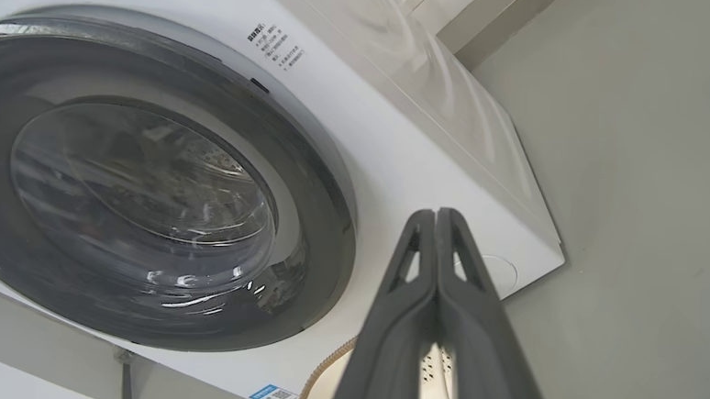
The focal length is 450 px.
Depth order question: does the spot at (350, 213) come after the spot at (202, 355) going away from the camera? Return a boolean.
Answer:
false
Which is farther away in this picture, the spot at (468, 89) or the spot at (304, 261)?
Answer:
the spot at (468, 89)
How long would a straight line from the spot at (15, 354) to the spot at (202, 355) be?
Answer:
around 114cm
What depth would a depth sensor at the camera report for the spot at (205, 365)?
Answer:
around 73cm
